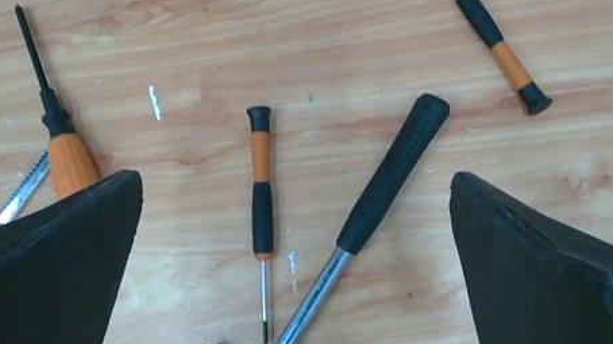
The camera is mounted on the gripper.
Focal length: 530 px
If the image's left-right axis were reversed, which side of the slim screwdriver located at (258, 113) would the fat orange-handled screwdriver located at (72, 167) be on: left or right?
=> Right
If the picture were mirrored vertically, on which side of the slim screwdriver located at (258, 113) would the fat orange-handled screwdriver located at (72, 167) show up, right or left?
=> Left
If the items were numbered upward starting from the bottom of the picture, which of the slim screwdriver located at (258, 113) or the fat orange-handled screwdriver located at (72, 167) gets the larger number?
=> The slim screwdriver
